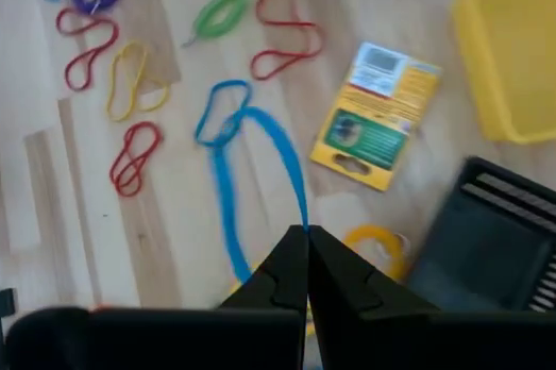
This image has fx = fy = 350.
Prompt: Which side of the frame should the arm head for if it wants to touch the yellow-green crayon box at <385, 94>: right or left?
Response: Right.

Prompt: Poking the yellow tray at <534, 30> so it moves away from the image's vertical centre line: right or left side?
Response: Left.

